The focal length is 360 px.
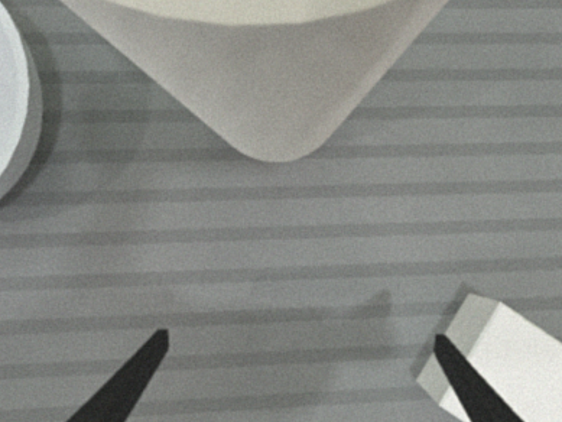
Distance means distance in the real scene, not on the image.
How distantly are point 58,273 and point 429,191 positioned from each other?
0.488 ft

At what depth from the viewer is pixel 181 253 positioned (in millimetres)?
144

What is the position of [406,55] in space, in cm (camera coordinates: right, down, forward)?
(5.3, -6.5, 14.9)

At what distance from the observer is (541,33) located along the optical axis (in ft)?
0.488

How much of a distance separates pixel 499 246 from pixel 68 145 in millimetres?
177

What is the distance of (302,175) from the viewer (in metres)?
0.146

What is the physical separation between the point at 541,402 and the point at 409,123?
0.111m

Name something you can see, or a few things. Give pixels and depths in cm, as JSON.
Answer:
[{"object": "block", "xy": [561, 401], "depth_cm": 11.4}, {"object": "cup", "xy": [256, 36], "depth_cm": 3.7}]

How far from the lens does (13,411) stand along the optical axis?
0.460 ft

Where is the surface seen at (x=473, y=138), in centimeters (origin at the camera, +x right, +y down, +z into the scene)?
(8.0, -3.1, 14.5)

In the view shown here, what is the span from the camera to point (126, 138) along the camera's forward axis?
0.486ft

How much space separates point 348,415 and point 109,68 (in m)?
0.166

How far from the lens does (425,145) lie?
146 mm

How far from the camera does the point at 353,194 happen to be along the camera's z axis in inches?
5.69

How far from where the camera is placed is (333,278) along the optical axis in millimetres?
142
